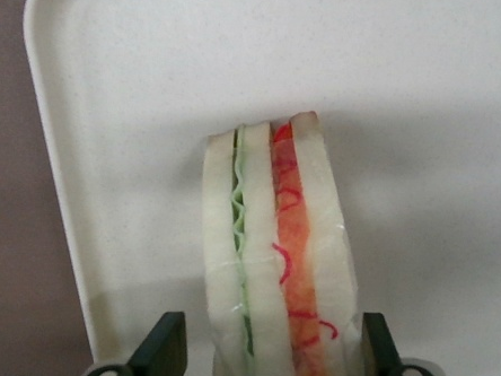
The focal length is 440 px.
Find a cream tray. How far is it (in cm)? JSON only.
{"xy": [486, 81], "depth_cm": 18.9}
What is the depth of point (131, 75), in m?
0.174
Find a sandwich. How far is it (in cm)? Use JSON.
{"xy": [279, 273], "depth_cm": 13.6}
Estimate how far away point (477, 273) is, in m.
0.212
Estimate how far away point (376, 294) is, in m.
0.209
